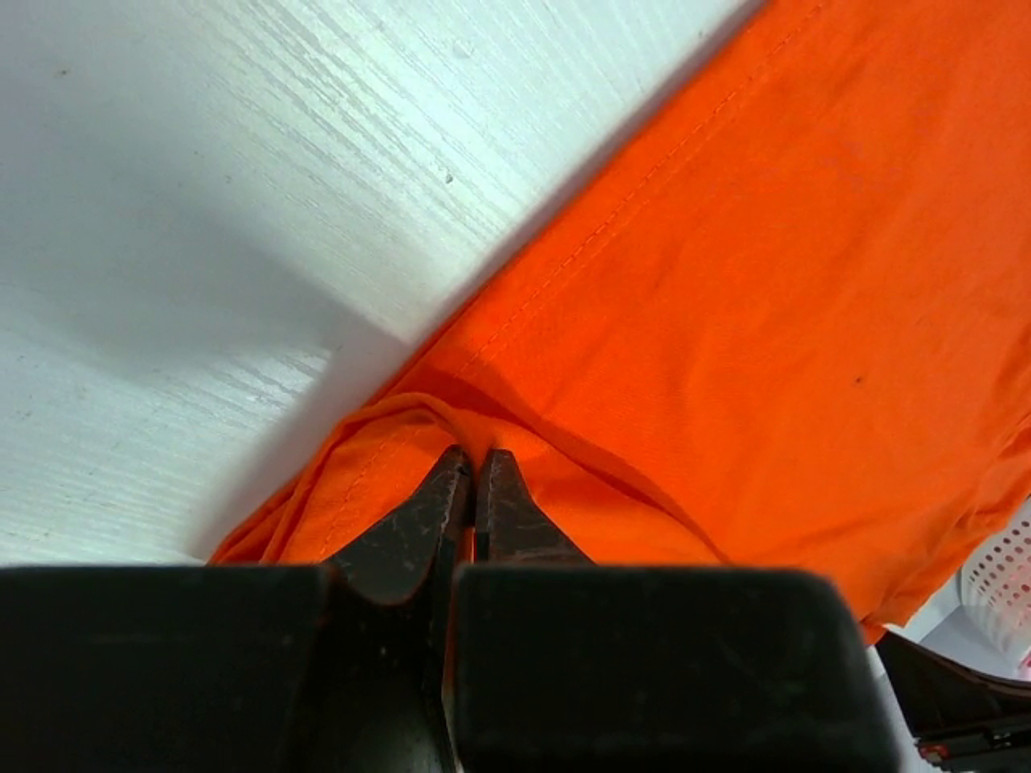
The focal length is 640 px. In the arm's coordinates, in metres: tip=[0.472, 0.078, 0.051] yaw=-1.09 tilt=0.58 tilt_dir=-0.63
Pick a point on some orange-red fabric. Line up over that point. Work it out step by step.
Orange-red fabric: pixel (757, 355)
Going straight down, the gripper lands at: (450, 425)
Error right in the picture ≈ 0.127 m
Error up in the picture ≈ -0.026 m (measured parallel to the ground, though from here the point appears above the landing spot)
Picture right, in the arm's axes = (cos(yaw), sin(yaw)) = (cos(-1.09), sin(-1.09)) = (0.462, -0.887)
Picture up, in the arm's axes = (-sin(yaw), cos(yaw)) = (0.887, 0.462)
Move = error right * picture right + error up * picture up = 0.127 * (0.462, -0.887) + (-0.026) * (0.887, 0.462) = (0.036, -0.125) m
New position = tip + move = (0.472, 0.078) + (0.036, -0.125) = (0.508, -0.047) m
Length of the move = sqrt(0.036^2 + (-0.125)^2) = 0.130 m
Lined up already (within 0.02 m)? 0.130 >= 0.02, so no
